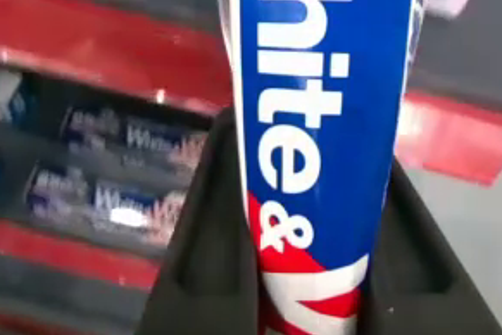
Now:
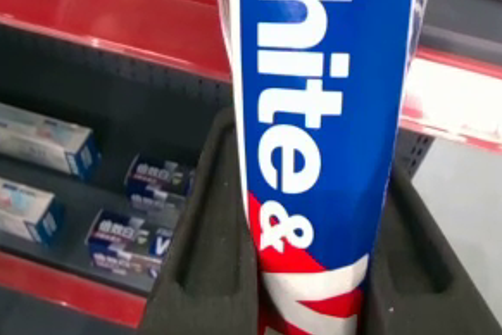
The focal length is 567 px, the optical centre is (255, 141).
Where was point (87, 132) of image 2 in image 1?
[17, 79]
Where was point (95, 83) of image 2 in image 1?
hidden
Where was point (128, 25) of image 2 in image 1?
[37, 41]
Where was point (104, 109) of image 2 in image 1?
hidden
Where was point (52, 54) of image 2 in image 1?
out of view
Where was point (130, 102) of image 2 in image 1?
hidden
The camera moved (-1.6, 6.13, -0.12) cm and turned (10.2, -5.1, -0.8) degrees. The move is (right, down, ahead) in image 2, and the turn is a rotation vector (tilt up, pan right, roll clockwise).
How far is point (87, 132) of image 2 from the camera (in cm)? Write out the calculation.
Match in image 1: (17, 79)
Lens distortion: small
Without the rotation = (17, 79) rotated by (-10.2, 5.1, 0.8) degrees = (75, 178)
Parallax in y = 178 - 132 = 46 px
Pixels from centre = 178 - 141 = 37 px
Depth = (focal length * move down - pixels from centre * move ahead) / parallax = (567 * 6.13 - 37 * (-0.12)) / 46 = (3475.71 - (-4.44)) / 46 = 3480.15 / 46 = 75.7 cm
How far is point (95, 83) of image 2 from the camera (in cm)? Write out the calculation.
Match in image 1: hidden, so can't triangulate
Depth ~ 86.9 cm
